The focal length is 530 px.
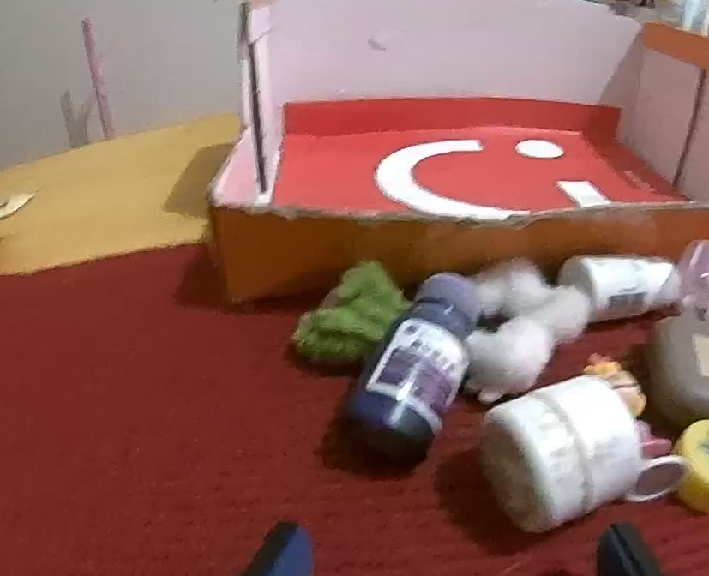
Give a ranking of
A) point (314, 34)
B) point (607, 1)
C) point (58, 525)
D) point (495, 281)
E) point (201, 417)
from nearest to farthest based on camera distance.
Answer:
point (58, 525), point (201, 417), point (495, 281), point (314, 34), point (607, 1)

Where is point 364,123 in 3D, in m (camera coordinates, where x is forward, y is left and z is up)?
(0.373, -0.004, 0.121)

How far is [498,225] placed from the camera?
0.582 feet

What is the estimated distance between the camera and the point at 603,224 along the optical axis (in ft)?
0.591

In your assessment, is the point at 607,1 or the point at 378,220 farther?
the point at 607,1

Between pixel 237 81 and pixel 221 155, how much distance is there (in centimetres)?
102.5

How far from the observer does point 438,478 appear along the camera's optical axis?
0.139 m

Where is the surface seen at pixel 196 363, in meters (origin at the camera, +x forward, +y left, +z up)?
(0.189, 0.059, -0.026)

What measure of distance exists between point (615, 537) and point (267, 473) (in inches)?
3.85

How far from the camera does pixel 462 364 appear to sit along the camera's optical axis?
0.152 m

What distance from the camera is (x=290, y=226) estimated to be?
0.187 meters

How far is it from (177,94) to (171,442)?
52.69 inches

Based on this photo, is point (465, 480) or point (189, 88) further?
point (189, 88)

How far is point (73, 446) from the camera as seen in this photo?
160mm

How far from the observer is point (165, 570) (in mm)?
121

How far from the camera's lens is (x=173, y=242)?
0.276 meters

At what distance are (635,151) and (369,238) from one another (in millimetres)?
284

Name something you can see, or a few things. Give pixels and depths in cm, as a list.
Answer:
- white jar [561,453]: 10.8 cm
- open orange box [505,243]: 18.8 cm
- blue bottle [415,367]: 14.3 cm
